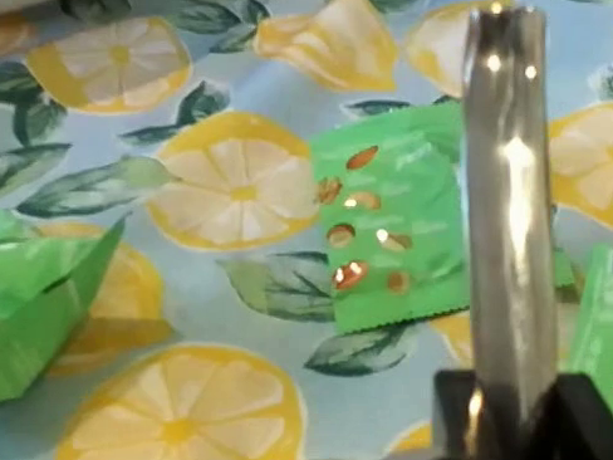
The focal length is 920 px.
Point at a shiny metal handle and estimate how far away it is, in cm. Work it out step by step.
Pixel: (503, 103)
Endpoints: (469, 238), (550, 235)
Size in pixels = √((550 - 469)² + (238 - 235)²) = 81 px
Physical size ≈ 1.4 cm
Depth = focal length × physical size / size in pixels = 920 × 1.4 / 81 = 15.9 cm
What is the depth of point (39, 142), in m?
0.40
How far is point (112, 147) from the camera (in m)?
0.39
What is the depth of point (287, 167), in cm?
38.8
